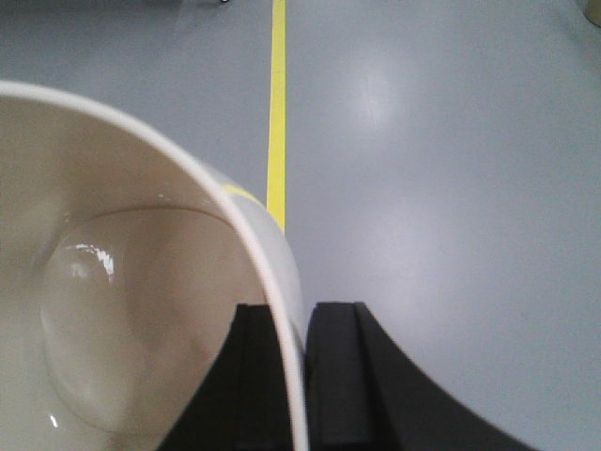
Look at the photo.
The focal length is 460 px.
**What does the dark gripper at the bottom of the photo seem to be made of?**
It seems to be made of black plastic or rubber.

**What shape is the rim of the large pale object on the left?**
Rounded, like a circle

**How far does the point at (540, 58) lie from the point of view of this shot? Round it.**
about 173 centimeters

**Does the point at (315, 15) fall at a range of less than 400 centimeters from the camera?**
yes

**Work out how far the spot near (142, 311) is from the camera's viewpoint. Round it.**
about 20 centimeters

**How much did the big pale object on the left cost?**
The photo doesn't show its price, so I can't tell.

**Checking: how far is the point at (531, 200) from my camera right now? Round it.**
about 133 centimeters

